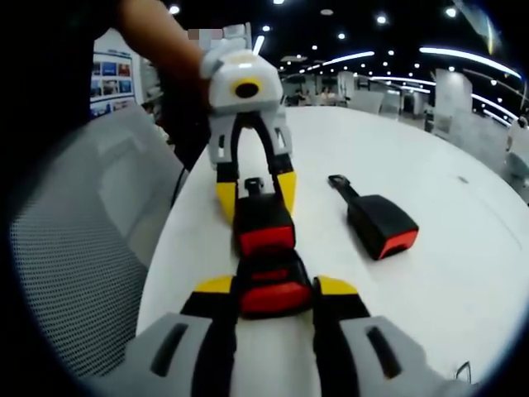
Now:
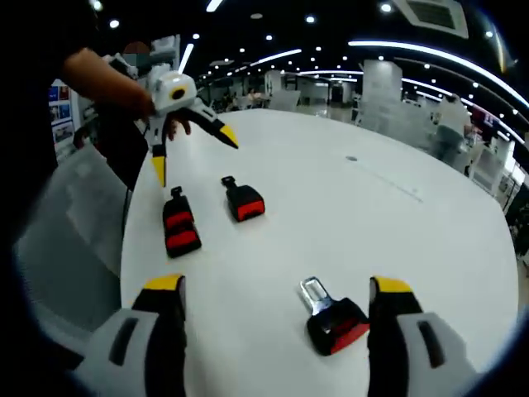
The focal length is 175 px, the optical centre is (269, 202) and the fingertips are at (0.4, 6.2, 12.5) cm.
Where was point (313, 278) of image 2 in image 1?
out of view
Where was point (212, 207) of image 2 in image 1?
[320, 221]
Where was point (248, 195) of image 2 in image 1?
[400, 220]
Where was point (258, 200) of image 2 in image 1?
[413, 230]
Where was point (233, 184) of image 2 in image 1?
[351, 189]
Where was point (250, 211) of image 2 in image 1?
[397, 244]
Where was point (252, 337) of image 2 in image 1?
out of view
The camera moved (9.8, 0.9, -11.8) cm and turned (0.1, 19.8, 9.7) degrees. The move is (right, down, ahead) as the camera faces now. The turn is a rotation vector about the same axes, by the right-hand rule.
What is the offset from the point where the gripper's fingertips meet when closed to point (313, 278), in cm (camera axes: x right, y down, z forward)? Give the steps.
In image 1: out of view, so can't triangulate
Depth by eye ~ 18.1 cm
Right of the camera ~ 5.0 cm
Down from the camera ~ 8.6 cm
Offset = (right, down, depth) - fingertips = (5.0, 8.6, 18.1) - (0.4, 6.2, 12.5) = (4.6, 2.4, 5.6) cm
Between the fingers? no
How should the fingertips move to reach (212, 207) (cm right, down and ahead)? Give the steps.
In image 1: (320, 221)
Lens distortion: too large to triangulate
Depth by eye ~ 30.2 cm
Right of the camera ~ -10.3 cm
Down from the camera ~ 0.8 cm
Offset = (right, down, depth) - fingertips = (-10.3, 0.8, 30.2) - (0.4, 6.2, 12.5) = (-10.7, -5.4, 17.7) cm
Between the fingers? no
